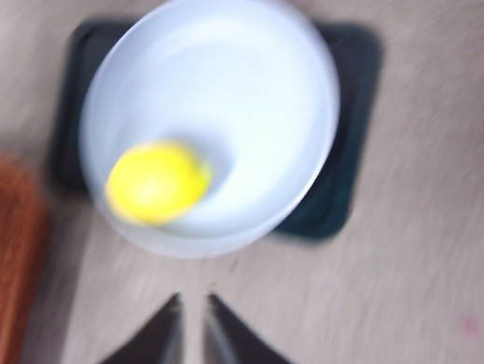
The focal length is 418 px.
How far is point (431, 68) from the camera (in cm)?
28.4
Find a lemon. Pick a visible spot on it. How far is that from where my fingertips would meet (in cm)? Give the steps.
Where the fingertips would meet: pixel (197, 323), depth ≈ 12.3 cm
Lemon: pixel (156, 182), depth ≈ 28.9 cm
Forward = object depth - fingertip depth = 28.9 - 12.3 = 16.6 cm
Right of the fingertips ≈ -2.7 cm
Down from the fingertips ≈ -5.7 cm
Distance = √(forward² + right² + down²) = √(16.6² + (-2.7)² + (-5.7)²) = 17.8 cm
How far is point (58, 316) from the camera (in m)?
0.39
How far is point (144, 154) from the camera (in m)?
0.29
